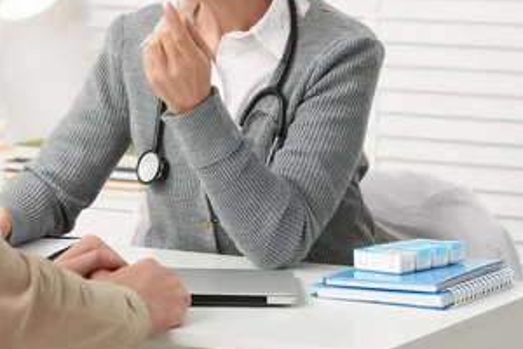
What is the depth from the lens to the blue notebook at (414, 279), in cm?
362.8
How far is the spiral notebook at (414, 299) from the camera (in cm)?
360.5
